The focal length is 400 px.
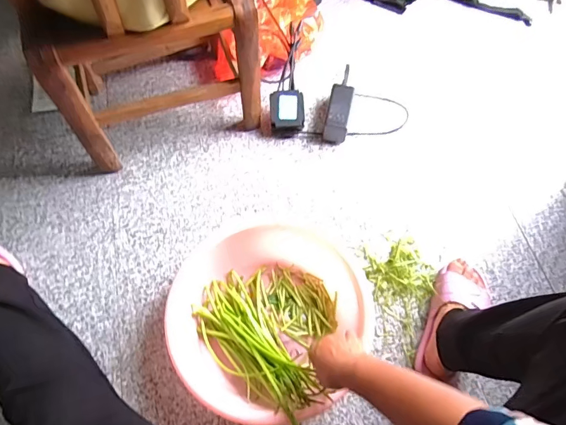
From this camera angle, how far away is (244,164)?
0.868m

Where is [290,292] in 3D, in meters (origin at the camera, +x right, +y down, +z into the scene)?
(0.014, 0.149, 0.731)

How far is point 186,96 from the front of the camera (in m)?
0.765

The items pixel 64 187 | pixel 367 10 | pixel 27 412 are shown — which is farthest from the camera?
pixel 367 10

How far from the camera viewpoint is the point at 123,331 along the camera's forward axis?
708 millimetres

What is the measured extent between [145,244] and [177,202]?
0.357 ft

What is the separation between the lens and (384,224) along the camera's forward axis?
80.2 cm

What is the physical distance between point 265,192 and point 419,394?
55.4cm

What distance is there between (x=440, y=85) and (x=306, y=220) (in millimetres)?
616

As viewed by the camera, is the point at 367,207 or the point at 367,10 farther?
the point at 367,10

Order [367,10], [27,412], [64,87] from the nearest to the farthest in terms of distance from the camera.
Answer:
[27,412] → [64,87] → [367,10]

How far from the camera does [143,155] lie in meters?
0.881

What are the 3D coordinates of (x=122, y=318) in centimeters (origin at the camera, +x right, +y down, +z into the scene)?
(-29.3, 19.3, 71.8)

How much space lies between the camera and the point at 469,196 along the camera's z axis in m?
0.848

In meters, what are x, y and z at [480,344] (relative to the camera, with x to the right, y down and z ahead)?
(0.262, 0.176, 0.520)

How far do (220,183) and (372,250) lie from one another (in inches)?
13.64

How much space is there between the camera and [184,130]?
91.4 cm

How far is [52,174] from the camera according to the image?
0.860 meters

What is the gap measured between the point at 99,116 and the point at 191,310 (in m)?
0.397

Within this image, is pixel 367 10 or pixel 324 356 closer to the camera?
pixel 324 356

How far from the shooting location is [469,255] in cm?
77.4

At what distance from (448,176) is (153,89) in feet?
2.375

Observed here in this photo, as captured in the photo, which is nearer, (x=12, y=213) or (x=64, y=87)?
(x=64, y=87)
